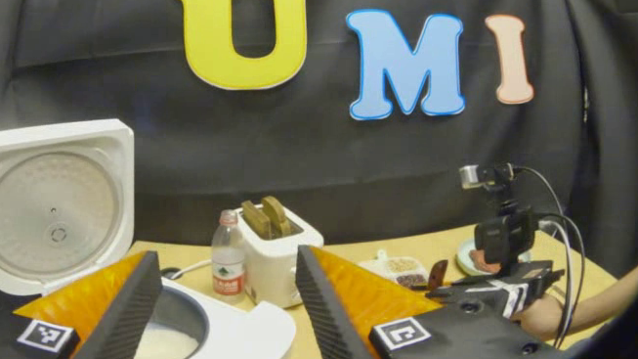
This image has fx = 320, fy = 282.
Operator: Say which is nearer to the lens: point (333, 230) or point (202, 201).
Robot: point (202, 201)
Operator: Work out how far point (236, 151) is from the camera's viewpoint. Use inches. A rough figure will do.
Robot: 29 inches
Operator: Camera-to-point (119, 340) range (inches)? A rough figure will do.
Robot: 3 inches
